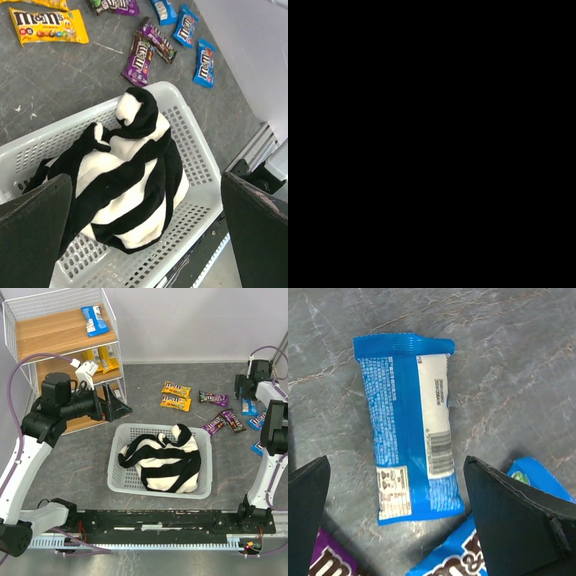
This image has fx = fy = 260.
excess range of the point at (x=463, y=404) relative to the face-down blue bag @ (x=410, y=426) (inches): 1.1
the point at (x=551, y=513)/the point at (x=557, y=492) farther from lens: point at (x=557, y=492)
distance the point at (x=349, y=499) to the face-down blue bag @ (x=410, y=426) (inches): 3.0
the point at (x=349, y=499) z-depth (inches): 7.4
d(the point at (x=463, y=404), the point at (x=408, y=303)) (inches): 3.1
